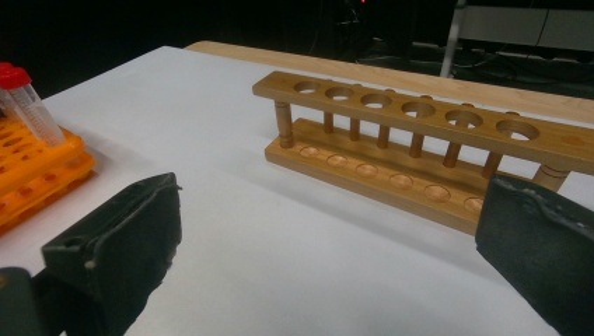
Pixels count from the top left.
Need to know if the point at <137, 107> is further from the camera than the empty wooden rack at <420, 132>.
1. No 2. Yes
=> 2.
